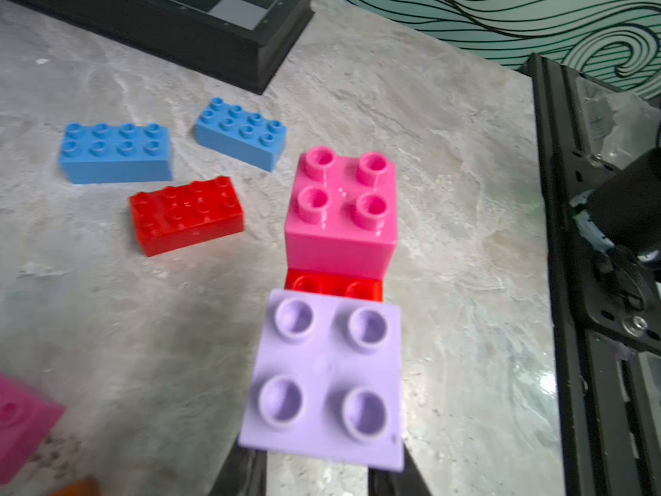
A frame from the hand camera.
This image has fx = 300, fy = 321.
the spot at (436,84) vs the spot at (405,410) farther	the spot at (436,84)
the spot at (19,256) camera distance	0.163 metres
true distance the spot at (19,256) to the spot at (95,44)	0.209 metres
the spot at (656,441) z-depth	0.195 metres
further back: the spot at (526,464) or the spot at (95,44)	the spot at (95,44)
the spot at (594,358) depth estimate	0.215 metres
